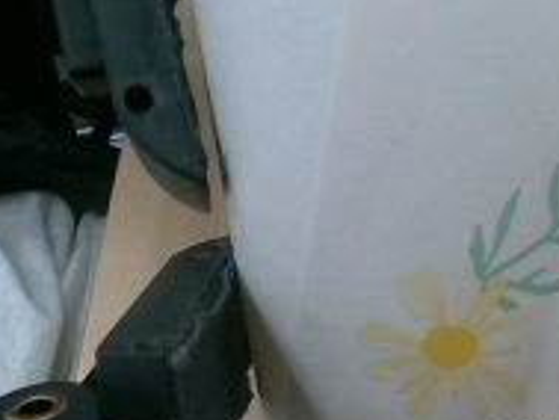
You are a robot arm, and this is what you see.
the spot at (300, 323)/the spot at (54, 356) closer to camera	The spot at (300, 323).
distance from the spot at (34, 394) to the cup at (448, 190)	48 millimeters.
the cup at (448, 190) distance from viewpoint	63 millimeters.
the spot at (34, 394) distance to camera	71 millimeters.
